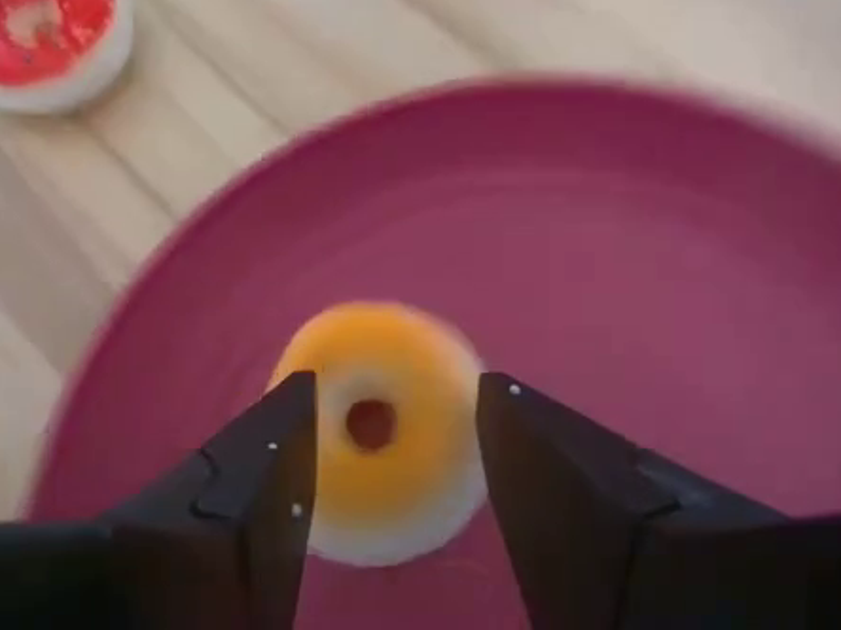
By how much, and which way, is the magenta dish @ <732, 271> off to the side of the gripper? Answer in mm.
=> 71mm to the right, more or less.
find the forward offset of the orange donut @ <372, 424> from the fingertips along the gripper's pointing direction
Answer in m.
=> 0.012m forward.
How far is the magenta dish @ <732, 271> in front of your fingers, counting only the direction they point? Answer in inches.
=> 1.1in or so.
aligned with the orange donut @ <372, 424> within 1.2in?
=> yes
